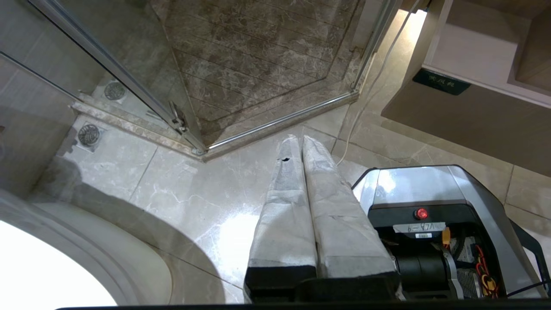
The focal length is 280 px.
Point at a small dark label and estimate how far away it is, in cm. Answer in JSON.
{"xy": [441, 82], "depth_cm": 54.2}
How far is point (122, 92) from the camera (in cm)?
101.3
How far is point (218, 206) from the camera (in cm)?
91.2
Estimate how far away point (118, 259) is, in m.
0.667
